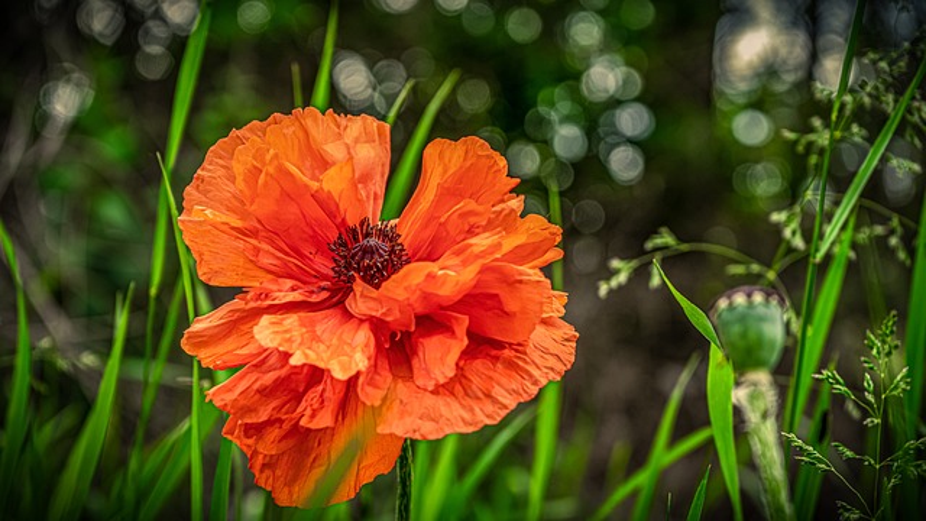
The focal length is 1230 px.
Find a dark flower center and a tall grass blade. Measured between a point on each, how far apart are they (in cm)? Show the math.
Dark flower center: pixel (368, 253), depth ≈ 34.7 cm
Tall grass blade: pixel (151, 392), depth ≈ 39.4 cm
Difference in the image plane ≈ 8.5 cm
Depth difference = 39.4 - 34.7 = 4.7 cm
Straight-line distance = √(difference in the image plane² + depth difference²) = √(8.5² + 4.7²) = 9.7 cm
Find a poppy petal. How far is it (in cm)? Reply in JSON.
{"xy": [282, 196], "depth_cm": 34.0}
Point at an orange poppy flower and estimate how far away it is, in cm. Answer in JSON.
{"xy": [365, 297], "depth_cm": 32.7}
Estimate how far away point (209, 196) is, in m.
0.348
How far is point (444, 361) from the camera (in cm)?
31.6
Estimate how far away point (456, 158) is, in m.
0.347
